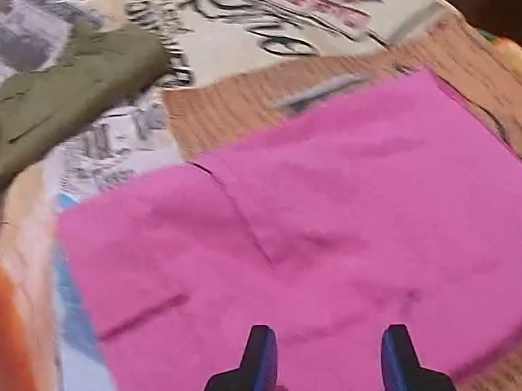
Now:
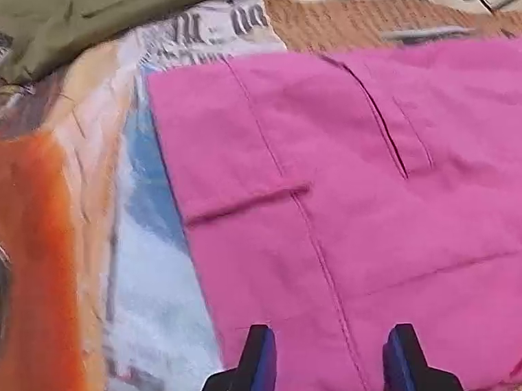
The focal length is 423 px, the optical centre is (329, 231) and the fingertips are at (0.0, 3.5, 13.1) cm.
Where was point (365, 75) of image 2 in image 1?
[228, 177]
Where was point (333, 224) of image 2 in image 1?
[209, 321]
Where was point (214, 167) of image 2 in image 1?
[114, 291]
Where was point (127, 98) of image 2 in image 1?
[51, 229]
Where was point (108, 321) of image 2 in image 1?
out of view
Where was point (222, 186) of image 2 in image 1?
[121, 307]
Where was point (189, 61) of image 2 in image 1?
[95, 184]
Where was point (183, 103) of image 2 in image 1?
[86, 238]
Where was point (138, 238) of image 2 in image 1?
[74, 358]
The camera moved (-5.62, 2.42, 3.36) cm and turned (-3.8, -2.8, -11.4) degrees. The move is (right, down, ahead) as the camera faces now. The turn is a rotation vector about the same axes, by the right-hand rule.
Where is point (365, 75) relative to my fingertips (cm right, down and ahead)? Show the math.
Same point in image 1: (228, 177)
Lens distortion: small
Without the rotation = (228, 177) rotated by (3.8, 2.8, 11.4) degrees = (264, 132)
Disparity in x = 264 - 365 = -101 px
Pixels from centre = 264 - 329 = -65 px
Depth = (focal length * move right - pixels from centre * move ahead) / disparity = (423 * (-5.62) - (-65) * 3.36) / (-101) = (-2377.26 - (-218.4)) / (-101) = -2158.86 / (-101) = 21.4 cm
Right of the camera ~ 1.9 cm
Down from the camera ~ -8.3 cm
From the fingertips = (right, down, depth) - fingertips = (1.9, -8.3, 21.4) - (0.0, 3.5, 13.1) = (1.9, -11.8, 8.3) cm
Between the fingers? no
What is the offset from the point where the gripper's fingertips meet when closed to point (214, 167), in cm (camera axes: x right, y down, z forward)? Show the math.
Same point in image 1: (114, 291)
Lens distortion: too large to triangulate
Estimated depth ~ 16.5 cm
Right of the camera ~ -4.6 cm
Down from the camera ~ -2.6 cm
From the fingertips = (right, down, depth) - fingertips = (-4.6, -2.6, 16.5) - (0.0, 3.5, 13.1) = (-4.6, -6.1, 3.4) cm
Between the fingers? no
